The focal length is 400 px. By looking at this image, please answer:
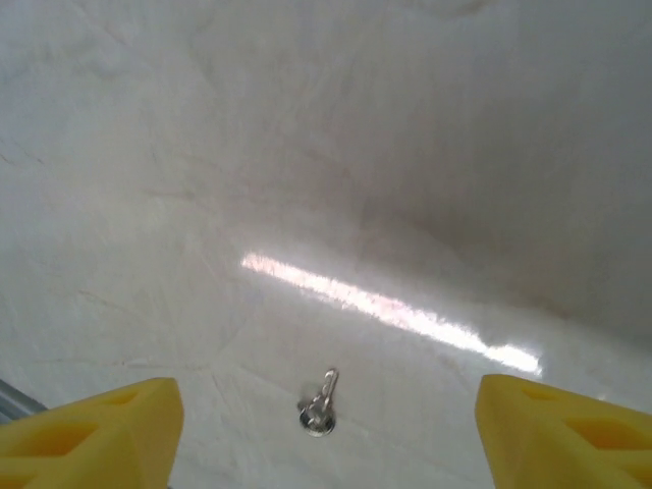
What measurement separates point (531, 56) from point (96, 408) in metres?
0.129

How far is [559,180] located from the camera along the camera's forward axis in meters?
0.107

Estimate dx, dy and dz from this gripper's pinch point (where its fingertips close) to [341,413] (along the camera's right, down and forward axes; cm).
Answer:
(0.6, 3.0, 6.2)

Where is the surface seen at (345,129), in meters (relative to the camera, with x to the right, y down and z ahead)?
(0.008, -0.037, 0.128)

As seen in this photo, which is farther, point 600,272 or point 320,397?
point 320,397

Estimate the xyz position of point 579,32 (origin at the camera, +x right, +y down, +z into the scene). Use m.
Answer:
(0.064, -0.053, 0.098)

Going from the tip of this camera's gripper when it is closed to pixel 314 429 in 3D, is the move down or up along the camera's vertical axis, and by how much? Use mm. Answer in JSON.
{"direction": "down", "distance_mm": 39}

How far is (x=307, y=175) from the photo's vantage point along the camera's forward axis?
0.451 feet

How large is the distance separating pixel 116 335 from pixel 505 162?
19.2cm

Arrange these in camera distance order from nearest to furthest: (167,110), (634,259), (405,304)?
(634,259), (405,304), (167,110)

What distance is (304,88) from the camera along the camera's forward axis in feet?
0.429

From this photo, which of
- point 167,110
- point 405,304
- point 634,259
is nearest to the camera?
point 634,259

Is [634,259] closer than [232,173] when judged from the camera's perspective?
Yes

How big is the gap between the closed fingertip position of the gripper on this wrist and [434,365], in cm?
5.6

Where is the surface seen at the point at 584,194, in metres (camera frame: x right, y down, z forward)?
(0.070, -0.014, 0.106)

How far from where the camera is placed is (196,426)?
0.192 m

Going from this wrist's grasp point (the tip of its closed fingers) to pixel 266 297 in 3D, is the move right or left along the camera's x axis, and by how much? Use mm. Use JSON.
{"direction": "left", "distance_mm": 23}

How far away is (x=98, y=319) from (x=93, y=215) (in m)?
0.055

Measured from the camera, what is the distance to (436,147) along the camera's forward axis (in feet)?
0.388

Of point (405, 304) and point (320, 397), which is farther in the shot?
point (320, 397)

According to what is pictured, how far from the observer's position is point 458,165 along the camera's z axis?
117mm

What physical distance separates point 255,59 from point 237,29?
12 mm

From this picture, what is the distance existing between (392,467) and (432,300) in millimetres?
71

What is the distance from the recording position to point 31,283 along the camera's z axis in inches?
8.76

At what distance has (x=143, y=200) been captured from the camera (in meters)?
0.172

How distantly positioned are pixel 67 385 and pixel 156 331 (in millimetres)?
92

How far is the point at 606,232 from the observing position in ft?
0.347
